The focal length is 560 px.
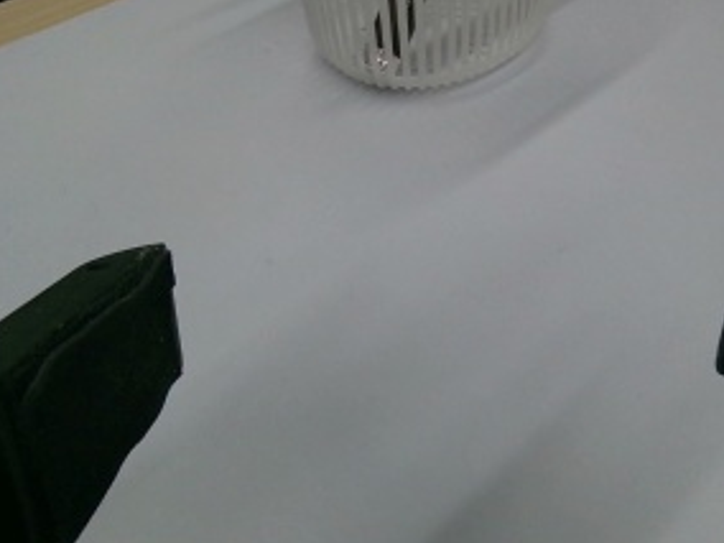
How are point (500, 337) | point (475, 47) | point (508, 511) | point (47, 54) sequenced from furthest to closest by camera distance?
point (47, 54)
point (475, 47)
point (500, 337)
point (508, 511)

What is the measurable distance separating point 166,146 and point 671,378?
22.6cm

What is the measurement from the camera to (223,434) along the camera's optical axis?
0.578 feet

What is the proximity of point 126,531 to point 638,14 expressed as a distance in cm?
33.0

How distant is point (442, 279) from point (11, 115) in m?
0.228

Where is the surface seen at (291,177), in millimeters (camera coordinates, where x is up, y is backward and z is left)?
(40, -239, 29)

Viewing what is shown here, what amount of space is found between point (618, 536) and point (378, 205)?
141 mm

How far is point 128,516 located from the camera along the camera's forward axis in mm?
165

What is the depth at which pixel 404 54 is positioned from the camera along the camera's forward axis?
0.799 ft

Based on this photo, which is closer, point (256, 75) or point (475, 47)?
point (475, 47)

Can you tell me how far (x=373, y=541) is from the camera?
153 mm

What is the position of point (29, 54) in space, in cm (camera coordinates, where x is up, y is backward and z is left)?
(11.8, -31.4, 18.0)

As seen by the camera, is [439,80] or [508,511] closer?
[508,511]

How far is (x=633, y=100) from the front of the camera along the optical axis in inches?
9.74

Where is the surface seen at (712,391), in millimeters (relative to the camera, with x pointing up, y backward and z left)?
(-38, -166, -111)

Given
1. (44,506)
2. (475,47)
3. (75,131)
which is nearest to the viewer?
(44,506)

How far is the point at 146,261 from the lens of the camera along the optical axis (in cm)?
8.8

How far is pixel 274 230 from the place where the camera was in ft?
0.729

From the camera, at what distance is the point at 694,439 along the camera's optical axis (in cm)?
15.8

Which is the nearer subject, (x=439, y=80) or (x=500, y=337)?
(x=500, y=337)

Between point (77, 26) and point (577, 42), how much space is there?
279 mm

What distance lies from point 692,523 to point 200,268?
0.594ft

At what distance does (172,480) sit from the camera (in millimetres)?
170
